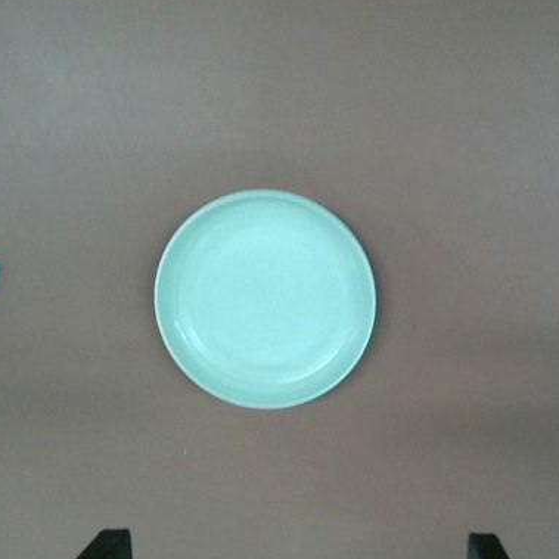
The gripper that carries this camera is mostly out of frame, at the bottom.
Question: What's the distance from my viewpoint to the blue plate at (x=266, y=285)?
Answer: 531 mm.

Question: Can you confirm the blue plate lies to the right of the end effector?
Answer: Nope.

